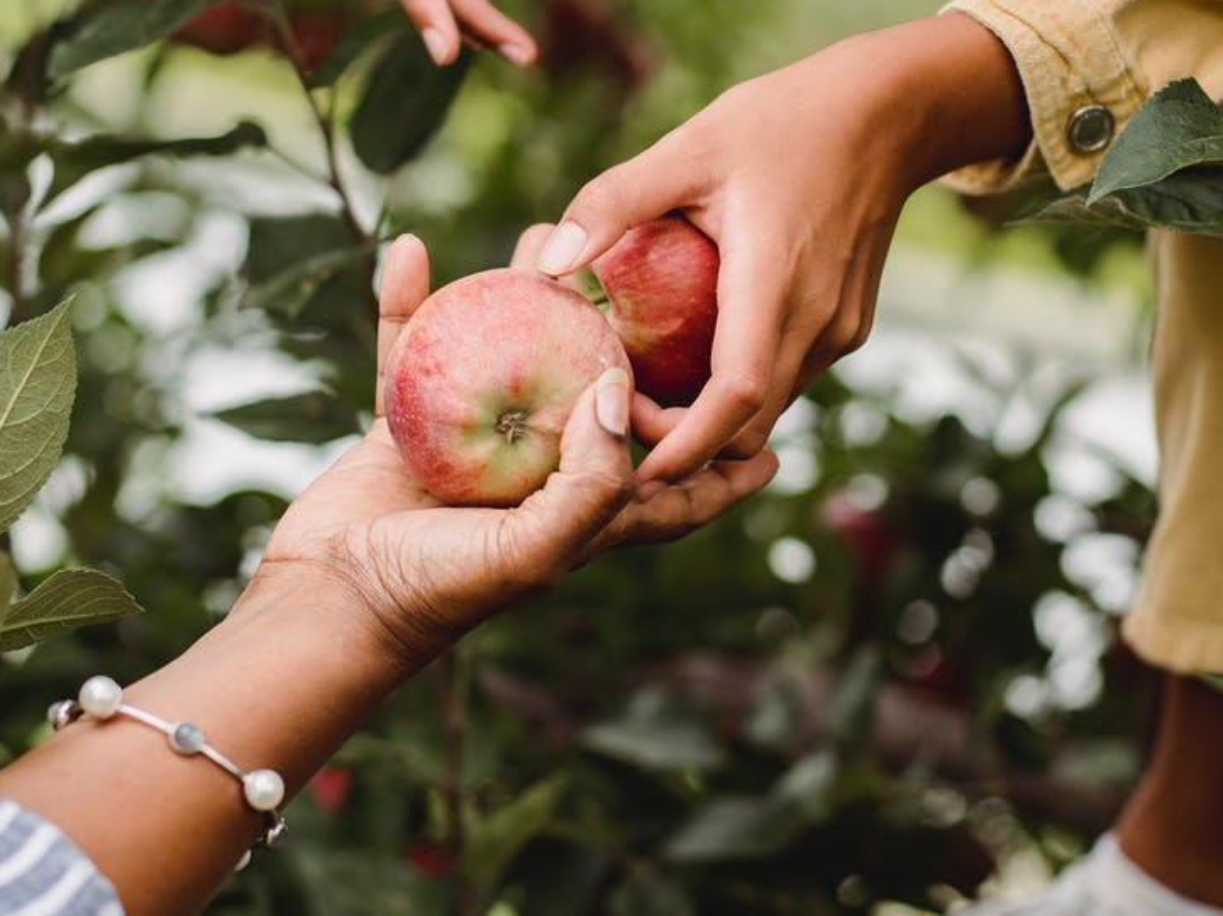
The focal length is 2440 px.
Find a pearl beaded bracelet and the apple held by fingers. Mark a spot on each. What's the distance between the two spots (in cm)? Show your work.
Pearl beaded bracelet: pixel (180, 744), depth: about 66.1 cm
Apple held by fingers: pixel (492, 383), depth: about 79.5 cm
Difference across the image: about 12.2 cm
Depth difference = 79.5 - 66.1 = 13.4 cm
Distance = sqrt(difference across the image^2 + depth difference^2) = sqrt(12.2^2 + 13.4^2) = 18.1 cm
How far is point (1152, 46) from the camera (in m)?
0.796
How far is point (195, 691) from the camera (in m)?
0.681
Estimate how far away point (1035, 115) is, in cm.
79.1
